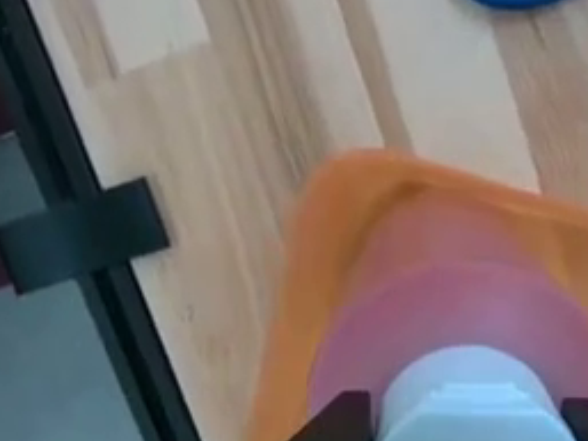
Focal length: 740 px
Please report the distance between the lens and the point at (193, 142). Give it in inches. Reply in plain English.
Seen from the camera, the point at (193, 142) lies at a depth of 10.3 in.
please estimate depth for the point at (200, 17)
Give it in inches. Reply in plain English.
From the viewpoint of this photo, the point at (200, 17) is 10.2 in away.
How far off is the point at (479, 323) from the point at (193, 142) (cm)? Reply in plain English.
The point at (193, 142) and the point at (479, 323) sit about 16.9 cm from each other.
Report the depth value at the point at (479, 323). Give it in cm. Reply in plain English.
The z-distance from the camera to the point at (479, 323) is 11.0 cm.
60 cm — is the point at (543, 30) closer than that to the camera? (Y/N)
Y
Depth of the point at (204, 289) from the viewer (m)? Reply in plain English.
Along the camera's viewing axis, the point at (204, 289) is 0.267 m out.
